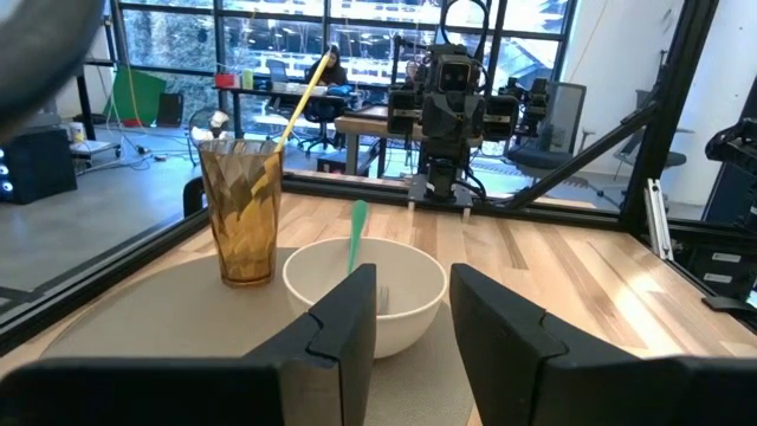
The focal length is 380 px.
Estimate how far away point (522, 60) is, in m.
4.24
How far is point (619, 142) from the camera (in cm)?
68.2
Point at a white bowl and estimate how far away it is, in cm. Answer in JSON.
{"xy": [411, 273], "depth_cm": 40.4}
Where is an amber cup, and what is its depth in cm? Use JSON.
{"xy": [240, 161], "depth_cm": 38.7}
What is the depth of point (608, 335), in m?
0.41
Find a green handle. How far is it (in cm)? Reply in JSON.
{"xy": [361, 206], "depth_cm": 44.4}
